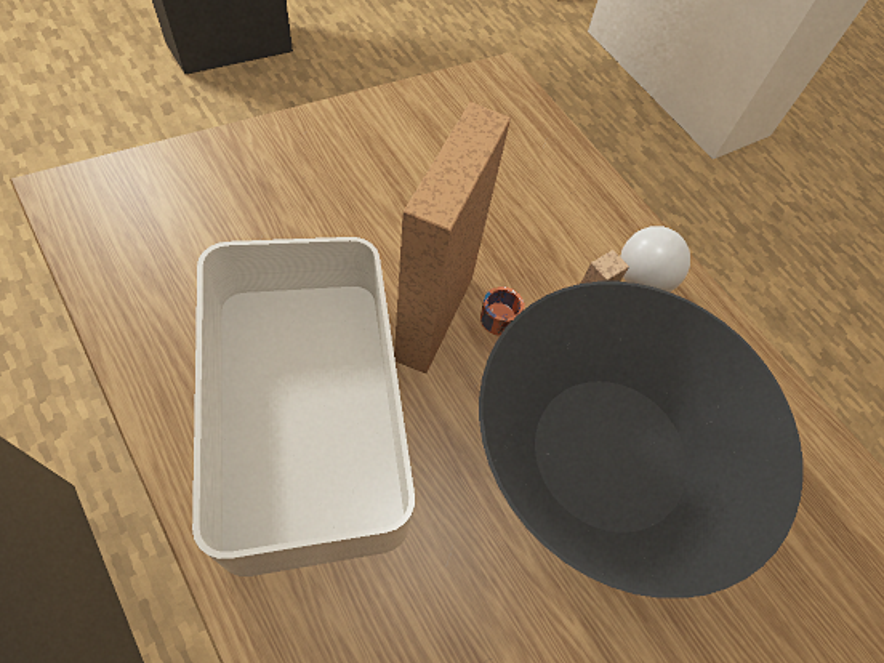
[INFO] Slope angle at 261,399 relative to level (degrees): 0°
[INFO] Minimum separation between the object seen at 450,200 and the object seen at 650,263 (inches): 6 inches
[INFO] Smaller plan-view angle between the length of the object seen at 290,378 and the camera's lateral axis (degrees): 81°
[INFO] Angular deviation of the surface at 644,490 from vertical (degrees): 90°
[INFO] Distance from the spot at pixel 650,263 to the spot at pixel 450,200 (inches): 10 inches
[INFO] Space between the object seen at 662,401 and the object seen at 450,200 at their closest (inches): 2 inches
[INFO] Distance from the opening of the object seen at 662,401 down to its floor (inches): 3 inches
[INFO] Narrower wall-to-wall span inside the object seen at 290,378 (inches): 5 inches
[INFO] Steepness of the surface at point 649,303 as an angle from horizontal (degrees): 54°
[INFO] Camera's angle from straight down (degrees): 32°
